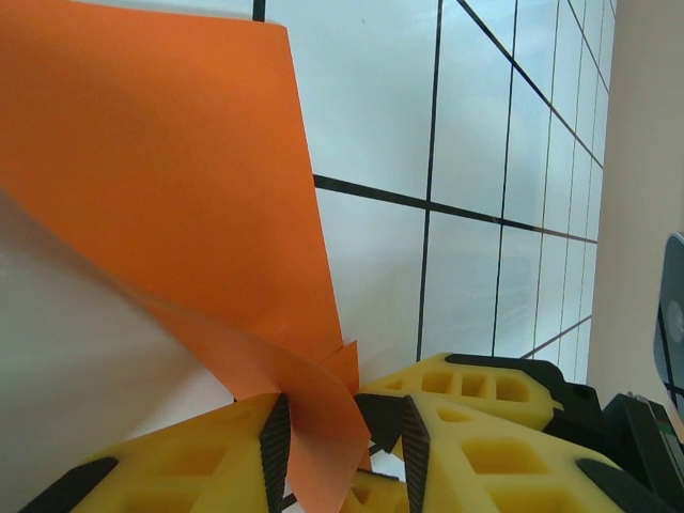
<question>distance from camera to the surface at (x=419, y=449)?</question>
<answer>79mm</answer>
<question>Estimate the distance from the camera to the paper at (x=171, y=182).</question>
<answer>93mm</answer>
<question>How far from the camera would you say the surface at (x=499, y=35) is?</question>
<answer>242mm</answer>
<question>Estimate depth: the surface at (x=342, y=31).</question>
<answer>137mm</answer>
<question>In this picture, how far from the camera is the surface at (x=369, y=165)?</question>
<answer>153mm</answer>
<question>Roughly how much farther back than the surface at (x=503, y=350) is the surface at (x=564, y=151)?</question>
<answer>99mm</answer>
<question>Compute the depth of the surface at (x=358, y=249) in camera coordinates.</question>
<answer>151mm</answer>
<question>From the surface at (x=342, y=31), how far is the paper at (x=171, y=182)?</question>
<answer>81mm</answer>
